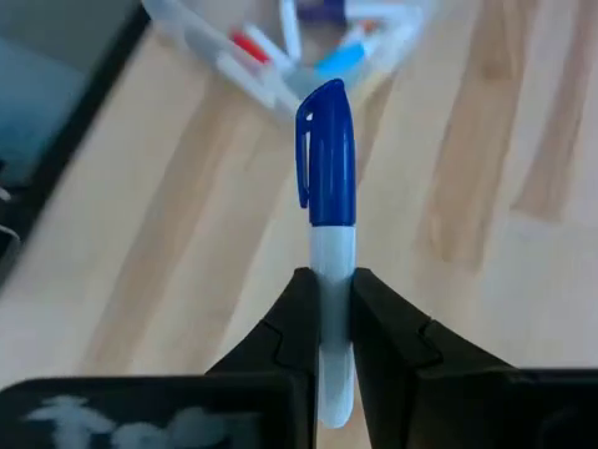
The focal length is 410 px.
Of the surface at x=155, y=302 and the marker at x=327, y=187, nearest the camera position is the marker at x=327, y=187.
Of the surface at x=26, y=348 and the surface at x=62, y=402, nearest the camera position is the surface at x=62, y=402.
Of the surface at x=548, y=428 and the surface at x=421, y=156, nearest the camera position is the surface at x=548, y=428.
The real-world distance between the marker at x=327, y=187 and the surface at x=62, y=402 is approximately 0.077 meters.
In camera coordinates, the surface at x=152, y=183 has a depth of 0.266 meters.
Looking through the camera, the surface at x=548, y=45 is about 0.297 meters away.
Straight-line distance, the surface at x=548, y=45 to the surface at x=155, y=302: 0.330 meters.
